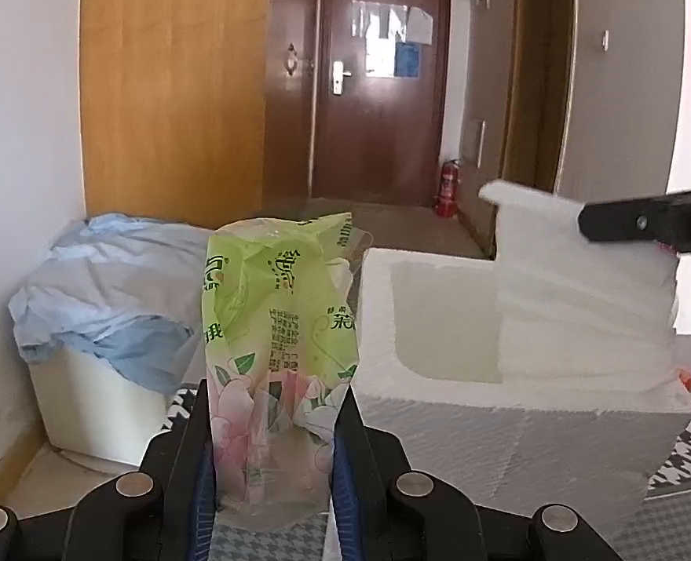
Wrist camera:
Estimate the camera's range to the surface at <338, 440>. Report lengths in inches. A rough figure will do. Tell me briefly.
Seen from the camera, the surface at <338, 440> lies at a depth of 4 in.

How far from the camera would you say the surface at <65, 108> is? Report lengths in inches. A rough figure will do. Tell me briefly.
The surface at <65, 108> appears at a camera distance of 46 in.

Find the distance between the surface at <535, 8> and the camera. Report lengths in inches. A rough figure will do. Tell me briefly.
Relative to the camera, the surface at <535, 8> sits at a depth of 92 in.

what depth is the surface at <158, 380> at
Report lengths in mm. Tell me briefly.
Along the camera's viewing axis, the surface at <158, 380> is 1031 mm out.

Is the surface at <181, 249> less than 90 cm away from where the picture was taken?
No.

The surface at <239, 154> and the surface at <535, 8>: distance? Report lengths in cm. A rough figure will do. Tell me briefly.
Measured point to point, the surface at <239, 154> and the surface at <535, 8> are 211 cm apart.

